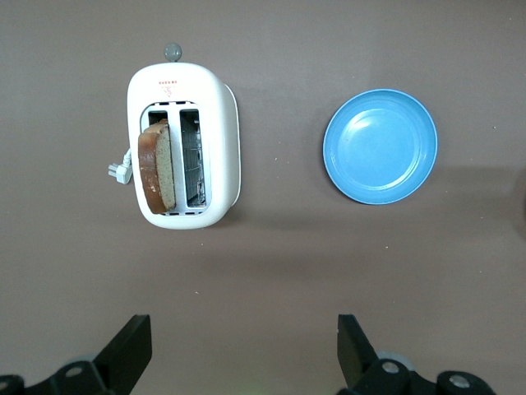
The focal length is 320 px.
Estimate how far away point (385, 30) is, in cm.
53.7
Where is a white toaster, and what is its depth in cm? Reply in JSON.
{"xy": [216, 132], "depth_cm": 41.8}
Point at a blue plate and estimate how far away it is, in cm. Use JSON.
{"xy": [380, 146], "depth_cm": 56.5}
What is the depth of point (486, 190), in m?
0.583
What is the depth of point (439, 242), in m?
0.603
